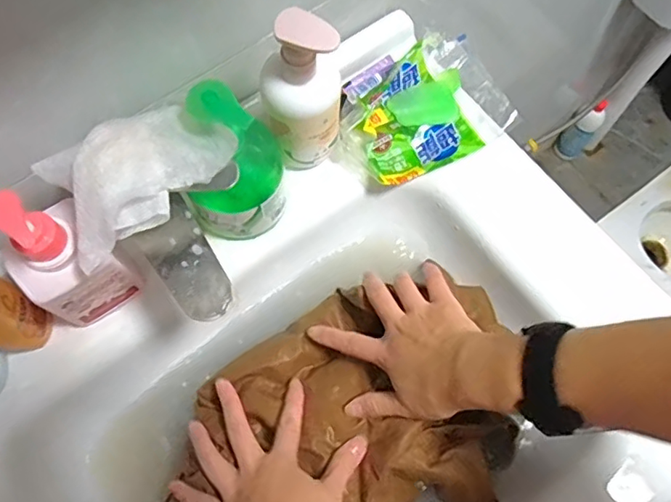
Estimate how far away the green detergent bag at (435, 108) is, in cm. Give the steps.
Endpoints: (330, 159), (477, 59)
Real size ~ 16.6 cm
Size in pixels = sqrt((477 - 330)**2 + (159 - 59)**2) = 178 px
Focal length ~ 570 px
Distance from the camera = focal length * real size / size in pixels = 570 * 16.6 / 178 = 53.2 cm
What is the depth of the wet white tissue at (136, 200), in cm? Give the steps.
Endpoints: (76, 236), (236, 137)
Real size ~ 12.3 cm
Size in pixels = sqrt((236 - 76)**2 + (236 - 137)**2) = 188 px
Distance from the camera = focal length * real size / size in pixels = 570 * 12.3 / 188 = 37.3 cm
